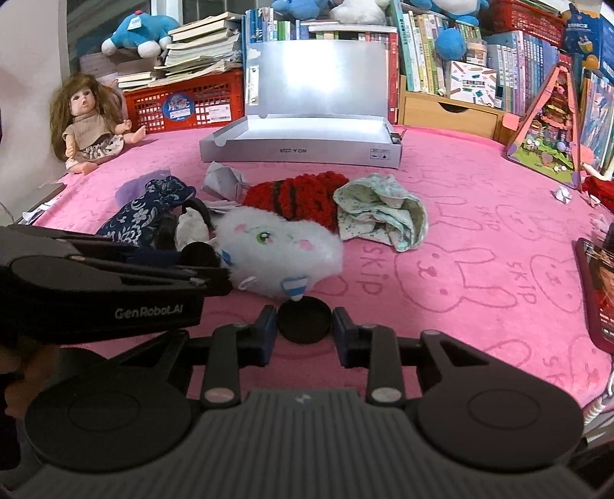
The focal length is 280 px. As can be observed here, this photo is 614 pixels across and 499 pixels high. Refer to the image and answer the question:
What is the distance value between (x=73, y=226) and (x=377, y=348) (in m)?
0.376

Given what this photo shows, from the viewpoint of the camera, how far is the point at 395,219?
0.200m

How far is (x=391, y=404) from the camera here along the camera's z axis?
0.054 m

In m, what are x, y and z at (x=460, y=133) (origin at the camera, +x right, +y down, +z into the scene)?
(0.360, -0.254, 0.551)

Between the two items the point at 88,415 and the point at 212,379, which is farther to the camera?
the point at 212,379

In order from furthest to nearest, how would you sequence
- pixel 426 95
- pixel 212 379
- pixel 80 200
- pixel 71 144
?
pixel 426 95
pixel 71 144
pixel 80 200
pixel 212 379

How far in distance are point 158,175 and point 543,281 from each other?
0.415m

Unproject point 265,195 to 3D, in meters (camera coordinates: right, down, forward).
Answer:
(-0.032, -0.040, 0.236)

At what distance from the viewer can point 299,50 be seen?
1.759 ft

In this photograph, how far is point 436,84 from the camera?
56.6cm

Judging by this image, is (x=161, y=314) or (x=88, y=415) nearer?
(x=88, y=415)

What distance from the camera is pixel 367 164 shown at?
379mm

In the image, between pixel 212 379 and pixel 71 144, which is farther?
pixel 71 144

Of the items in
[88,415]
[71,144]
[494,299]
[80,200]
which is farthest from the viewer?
[71,144]

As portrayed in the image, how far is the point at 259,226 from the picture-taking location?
0.621ft

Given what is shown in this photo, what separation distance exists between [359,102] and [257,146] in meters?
0.308

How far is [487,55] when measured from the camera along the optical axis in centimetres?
45.9

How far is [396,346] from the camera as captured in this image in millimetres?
79

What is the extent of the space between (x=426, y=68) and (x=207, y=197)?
60.2 cm

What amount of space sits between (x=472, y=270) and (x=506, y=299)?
40 millimetres

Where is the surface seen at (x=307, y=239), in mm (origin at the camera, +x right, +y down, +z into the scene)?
(3, -3, 180)

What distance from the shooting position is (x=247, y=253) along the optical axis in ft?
0.571

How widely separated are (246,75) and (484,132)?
0.567m
